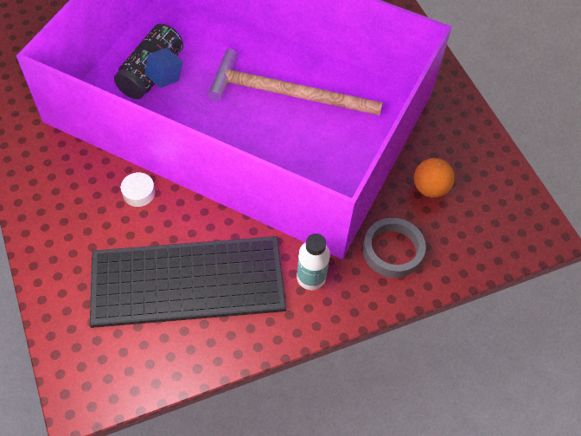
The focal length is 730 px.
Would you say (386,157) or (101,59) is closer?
(386,157)

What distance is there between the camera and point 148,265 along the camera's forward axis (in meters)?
1.156

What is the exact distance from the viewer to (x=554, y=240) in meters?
1.228

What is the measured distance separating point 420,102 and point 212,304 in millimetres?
506

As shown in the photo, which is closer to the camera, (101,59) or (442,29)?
(442,29)

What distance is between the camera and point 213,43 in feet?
4.681

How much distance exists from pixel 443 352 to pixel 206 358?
107.4 centimetres

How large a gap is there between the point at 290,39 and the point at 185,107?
0.261m

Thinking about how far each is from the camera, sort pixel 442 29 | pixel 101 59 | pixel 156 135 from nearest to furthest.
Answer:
pixel 156 135, pixel 442 29, pixel 101 59

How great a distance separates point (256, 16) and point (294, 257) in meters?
0.522

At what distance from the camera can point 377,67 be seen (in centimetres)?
138.6

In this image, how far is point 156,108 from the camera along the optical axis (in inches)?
52.69

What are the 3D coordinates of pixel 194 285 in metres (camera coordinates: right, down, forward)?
(-0.151, 0.105, 1.144)

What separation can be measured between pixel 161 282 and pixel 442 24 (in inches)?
24.93

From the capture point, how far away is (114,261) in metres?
1.158

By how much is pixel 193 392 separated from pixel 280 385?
0.901 meters

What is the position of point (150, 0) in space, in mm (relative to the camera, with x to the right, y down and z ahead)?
(-285, -441, 1476)

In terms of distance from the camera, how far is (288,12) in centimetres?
138.2

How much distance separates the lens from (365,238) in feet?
3.897

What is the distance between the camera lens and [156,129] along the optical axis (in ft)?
3.755

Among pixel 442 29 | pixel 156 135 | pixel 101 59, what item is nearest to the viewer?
pixel 156 135

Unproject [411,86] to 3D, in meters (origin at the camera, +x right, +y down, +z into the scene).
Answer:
(0.227, -0.248, 1.384)
